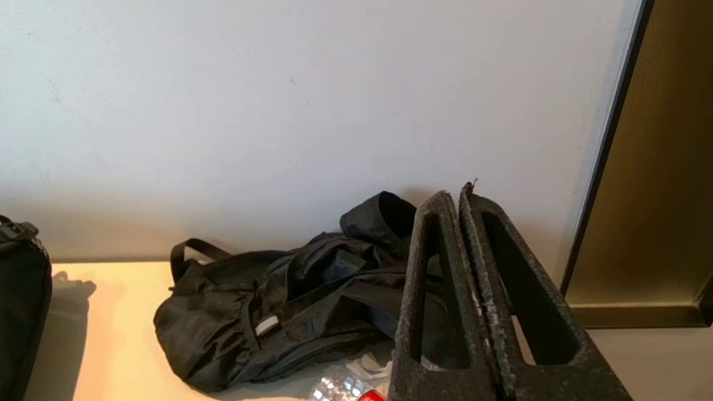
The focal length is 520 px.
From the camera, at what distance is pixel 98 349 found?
0.79m

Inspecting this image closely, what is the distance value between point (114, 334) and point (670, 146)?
2.807ft

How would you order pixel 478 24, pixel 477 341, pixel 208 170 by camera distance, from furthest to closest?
pixel 208 170
pixel 478 24
pixel 477 341

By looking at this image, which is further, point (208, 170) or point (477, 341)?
point (208, 170)

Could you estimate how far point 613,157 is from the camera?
691mm

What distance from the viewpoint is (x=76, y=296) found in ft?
2.87

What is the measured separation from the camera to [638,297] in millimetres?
953

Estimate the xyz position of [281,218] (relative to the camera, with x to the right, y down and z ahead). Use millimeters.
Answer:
(-117, 30, 822)

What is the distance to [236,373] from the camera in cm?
66.1

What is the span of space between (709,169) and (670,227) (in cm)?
12.5

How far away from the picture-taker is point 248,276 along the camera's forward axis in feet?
2.56

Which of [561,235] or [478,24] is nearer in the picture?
[478,24]

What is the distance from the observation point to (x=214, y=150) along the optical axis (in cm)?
73.3

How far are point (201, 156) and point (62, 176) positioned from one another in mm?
224

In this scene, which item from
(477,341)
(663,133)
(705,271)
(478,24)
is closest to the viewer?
(477,341)

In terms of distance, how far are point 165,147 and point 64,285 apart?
355 millimetres

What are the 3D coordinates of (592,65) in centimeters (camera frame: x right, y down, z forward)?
(27.5, -15.7, 59.5)

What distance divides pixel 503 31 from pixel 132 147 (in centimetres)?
51.3

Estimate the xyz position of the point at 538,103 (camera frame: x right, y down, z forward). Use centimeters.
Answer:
(22.6, -12.0, 63.7)

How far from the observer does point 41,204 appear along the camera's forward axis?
84.2cm

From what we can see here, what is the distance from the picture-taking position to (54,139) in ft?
2.44

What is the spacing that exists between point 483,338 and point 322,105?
60.1 cm
